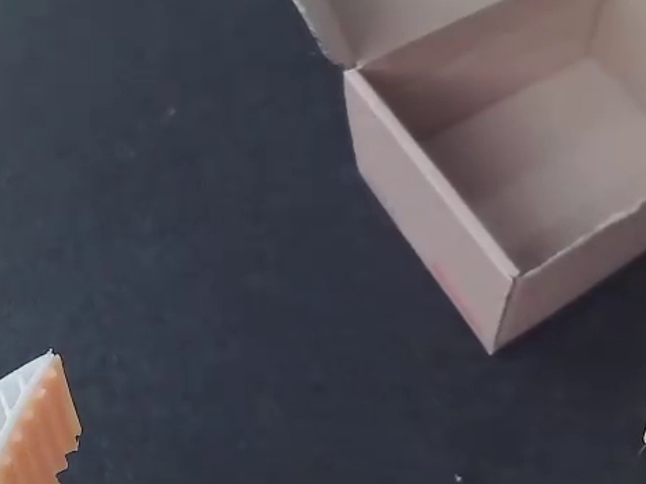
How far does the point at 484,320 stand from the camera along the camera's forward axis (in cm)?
33.7

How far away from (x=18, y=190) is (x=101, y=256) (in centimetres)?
8.1

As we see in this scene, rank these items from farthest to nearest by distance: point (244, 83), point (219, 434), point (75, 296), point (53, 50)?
1. point (53, 50)
2. point (244, 83)
3. point (75, 296)
4. point (219, 434)

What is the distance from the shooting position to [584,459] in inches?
13.12

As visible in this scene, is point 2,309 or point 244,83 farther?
point 244,83

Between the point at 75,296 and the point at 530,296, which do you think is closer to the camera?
the point at 530,296

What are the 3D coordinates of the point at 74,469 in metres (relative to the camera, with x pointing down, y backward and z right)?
(0.115, -0.354, -0.129)

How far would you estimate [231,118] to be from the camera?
440 millimetres

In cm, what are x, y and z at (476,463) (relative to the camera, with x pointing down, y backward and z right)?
(10.4, -33.9, 7.1)

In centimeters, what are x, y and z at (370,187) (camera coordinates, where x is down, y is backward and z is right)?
(-2.9, -41.0, 2.5)

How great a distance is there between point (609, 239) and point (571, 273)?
0.075ft

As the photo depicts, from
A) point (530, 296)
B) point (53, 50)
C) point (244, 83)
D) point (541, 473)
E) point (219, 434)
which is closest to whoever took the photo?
point (530, 296)

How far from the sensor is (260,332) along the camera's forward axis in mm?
379

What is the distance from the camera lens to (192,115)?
0.444m

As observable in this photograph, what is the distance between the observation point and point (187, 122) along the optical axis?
0.441 meters

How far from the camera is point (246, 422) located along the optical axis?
0.359 metres

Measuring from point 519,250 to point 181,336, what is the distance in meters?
0.178

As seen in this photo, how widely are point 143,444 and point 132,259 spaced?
10.3 centimetres

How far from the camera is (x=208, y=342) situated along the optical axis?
379 mm

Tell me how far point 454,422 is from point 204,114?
0.229m

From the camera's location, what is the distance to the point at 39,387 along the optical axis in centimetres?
11.6

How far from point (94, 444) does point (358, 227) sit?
179 mm

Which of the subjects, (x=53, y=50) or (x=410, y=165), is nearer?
(x=410, y=165)
